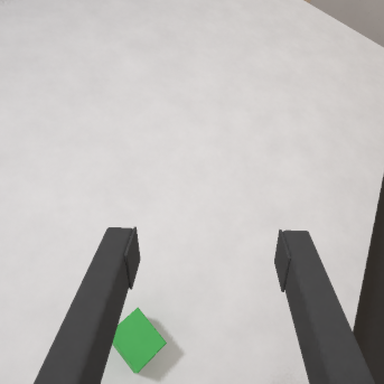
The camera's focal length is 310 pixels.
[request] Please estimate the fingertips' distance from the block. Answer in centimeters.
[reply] 27.4 cm
